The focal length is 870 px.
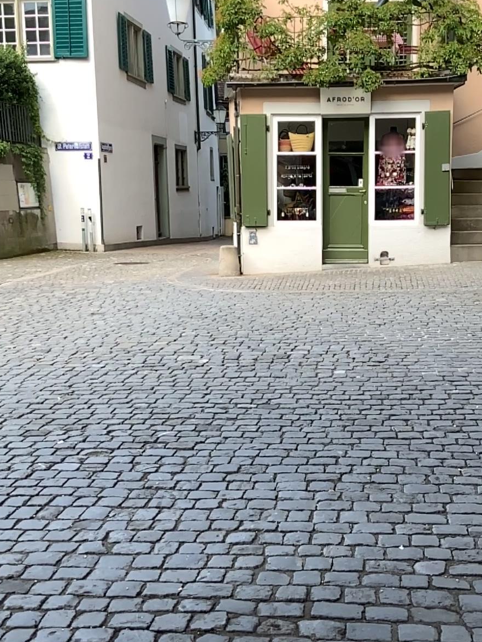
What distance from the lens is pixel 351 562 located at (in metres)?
3.55

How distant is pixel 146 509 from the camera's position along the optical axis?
166 inches

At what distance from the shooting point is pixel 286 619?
3.13m

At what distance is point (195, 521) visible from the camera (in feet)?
13.3

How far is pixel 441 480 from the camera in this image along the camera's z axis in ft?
14.4

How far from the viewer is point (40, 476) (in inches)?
187

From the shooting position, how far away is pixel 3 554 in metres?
3.79

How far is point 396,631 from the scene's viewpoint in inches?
118
